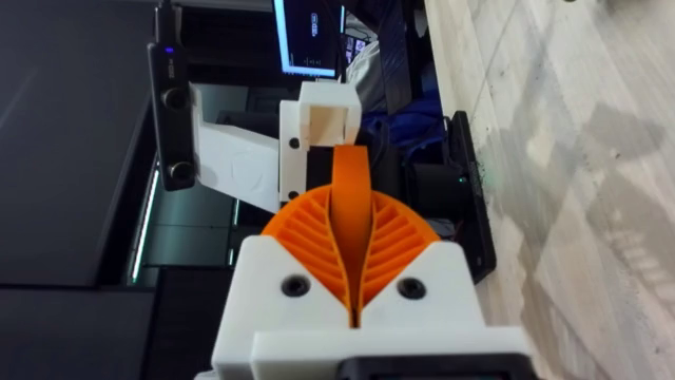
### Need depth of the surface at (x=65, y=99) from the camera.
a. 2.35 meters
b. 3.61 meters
a.

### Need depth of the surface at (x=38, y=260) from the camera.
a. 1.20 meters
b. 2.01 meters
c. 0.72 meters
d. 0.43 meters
b.

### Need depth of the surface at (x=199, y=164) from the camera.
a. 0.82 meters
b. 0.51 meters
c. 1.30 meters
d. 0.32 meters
d.

